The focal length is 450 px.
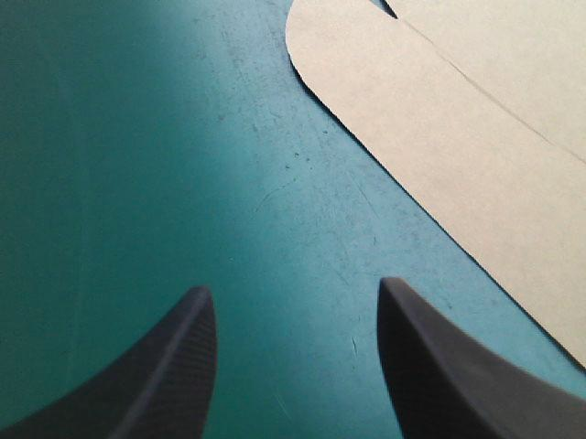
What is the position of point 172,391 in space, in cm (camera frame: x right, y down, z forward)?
(-2.1, 3.6, 8.4)

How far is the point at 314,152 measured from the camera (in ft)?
1.161

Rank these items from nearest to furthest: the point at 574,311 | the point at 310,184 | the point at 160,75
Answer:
the point at 574,311 → the point at 310,184 → the point at 160,75

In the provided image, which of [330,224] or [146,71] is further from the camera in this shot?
[146,71]

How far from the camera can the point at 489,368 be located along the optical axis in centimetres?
7.5

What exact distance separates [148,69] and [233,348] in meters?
0.277

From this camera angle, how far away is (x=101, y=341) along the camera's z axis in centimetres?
30.8

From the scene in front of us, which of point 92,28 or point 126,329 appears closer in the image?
point 126,329

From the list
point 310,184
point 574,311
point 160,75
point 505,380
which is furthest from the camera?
point 160,75

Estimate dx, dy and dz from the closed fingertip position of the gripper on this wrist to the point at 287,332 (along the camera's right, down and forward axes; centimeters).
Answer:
(-0.3, 5.6, 17.1)

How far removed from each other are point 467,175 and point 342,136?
0.316 ft

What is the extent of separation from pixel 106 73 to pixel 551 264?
1.326ft

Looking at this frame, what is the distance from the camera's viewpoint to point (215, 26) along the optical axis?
44.5 cm

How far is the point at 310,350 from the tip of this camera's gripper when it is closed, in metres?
0.175

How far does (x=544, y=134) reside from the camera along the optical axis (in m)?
0.329

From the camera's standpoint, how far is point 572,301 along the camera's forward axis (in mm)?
273

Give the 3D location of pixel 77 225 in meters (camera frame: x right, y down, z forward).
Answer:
(-0.165, 0.022, 0.356)

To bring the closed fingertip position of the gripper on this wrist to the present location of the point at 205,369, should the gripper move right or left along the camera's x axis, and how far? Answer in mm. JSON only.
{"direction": "left", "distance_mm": 21}

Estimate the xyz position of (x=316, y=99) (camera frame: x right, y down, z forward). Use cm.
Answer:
(2.3, -8.2, 38.0)

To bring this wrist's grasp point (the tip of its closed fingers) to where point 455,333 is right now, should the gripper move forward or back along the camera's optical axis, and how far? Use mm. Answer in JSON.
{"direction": "back", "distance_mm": 32}

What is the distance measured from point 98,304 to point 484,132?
30.6 centimetres

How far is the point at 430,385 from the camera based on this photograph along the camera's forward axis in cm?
8.1

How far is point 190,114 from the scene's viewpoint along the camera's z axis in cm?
39.4

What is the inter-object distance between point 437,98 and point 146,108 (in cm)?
24.8

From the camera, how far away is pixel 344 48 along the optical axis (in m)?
0.402

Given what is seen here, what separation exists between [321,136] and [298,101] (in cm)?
4.3
